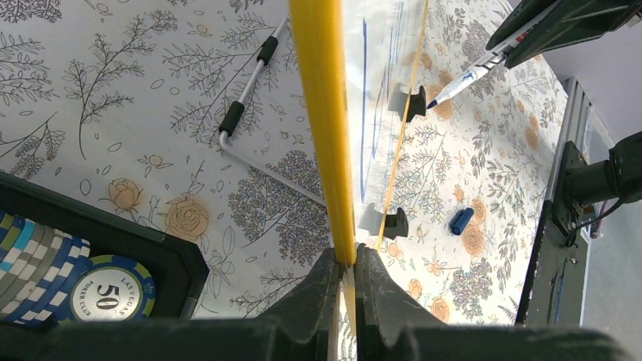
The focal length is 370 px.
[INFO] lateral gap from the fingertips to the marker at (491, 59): Right by 8.4cm.
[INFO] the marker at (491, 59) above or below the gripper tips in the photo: Above.
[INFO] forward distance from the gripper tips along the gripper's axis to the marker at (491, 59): 13.5cm.
